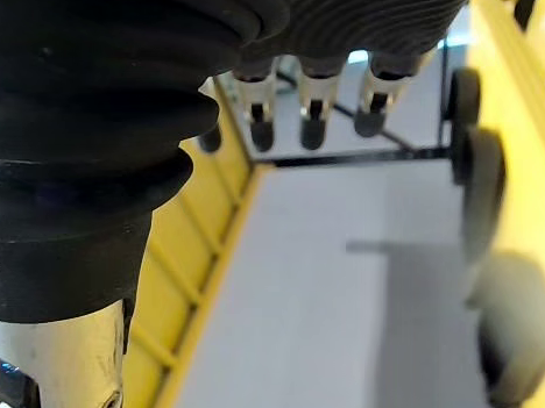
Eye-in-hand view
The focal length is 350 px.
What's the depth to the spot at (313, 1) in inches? 3.4 in.
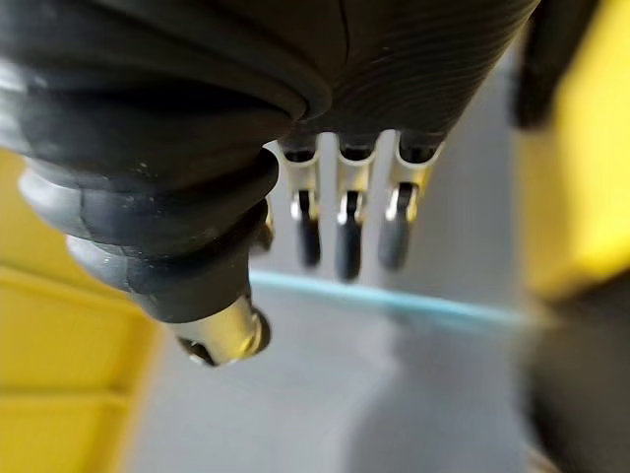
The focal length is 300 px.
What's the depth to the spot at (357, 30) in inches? 1.9 in.
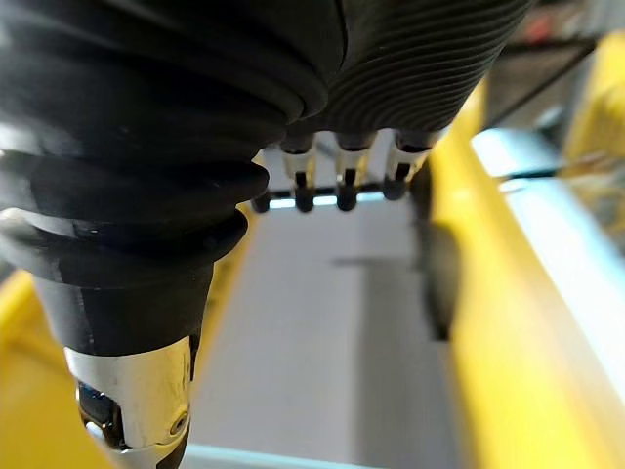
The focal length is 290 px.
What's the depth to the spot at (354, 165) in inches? 6.5 in.
